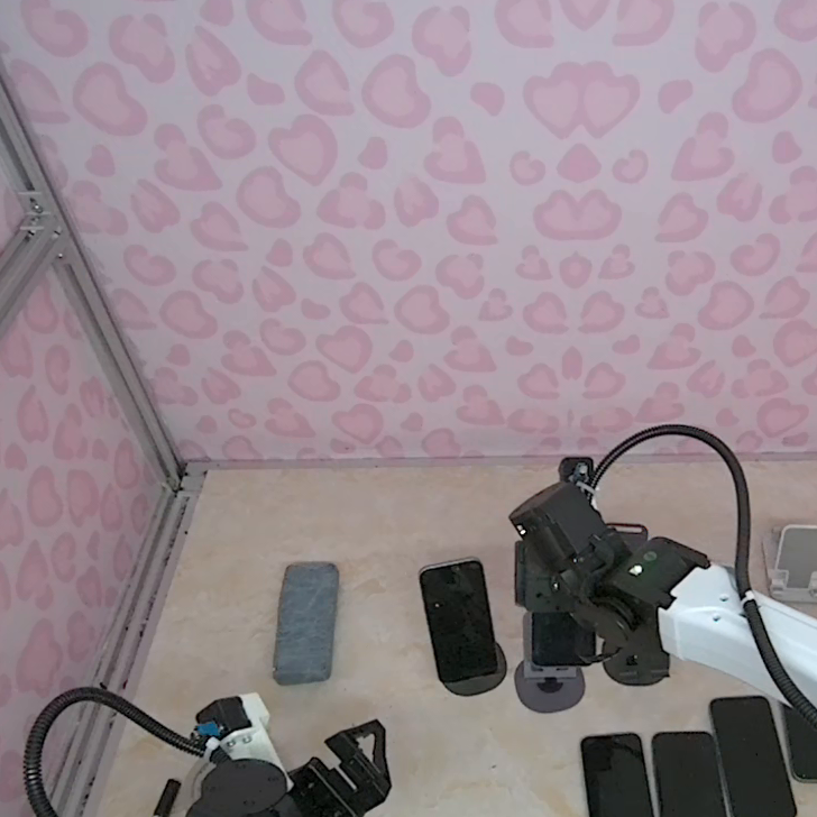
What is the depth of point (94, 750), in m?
0.964
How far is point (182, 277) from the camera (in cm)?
102.5
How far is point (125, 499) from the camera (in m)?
1.154
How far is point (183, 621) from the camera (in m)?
1.055
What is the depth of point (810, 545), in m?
1.031
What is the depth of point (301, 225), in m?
0.980
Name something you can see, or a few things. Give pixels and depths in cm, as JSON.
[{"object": "phone on left rear stand", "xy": [456, 595], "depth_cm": 91.0}, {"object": "grey foam pad", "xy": [305, 620], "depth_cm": 102.0}, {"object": "black left rear stand", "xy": [466, 668], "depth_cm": 94.3}]
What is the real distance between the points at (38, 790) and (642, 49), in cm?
84.3
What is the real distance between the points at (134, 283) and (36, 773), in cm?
70.2
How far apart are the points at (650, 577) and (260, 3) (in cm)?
67.3
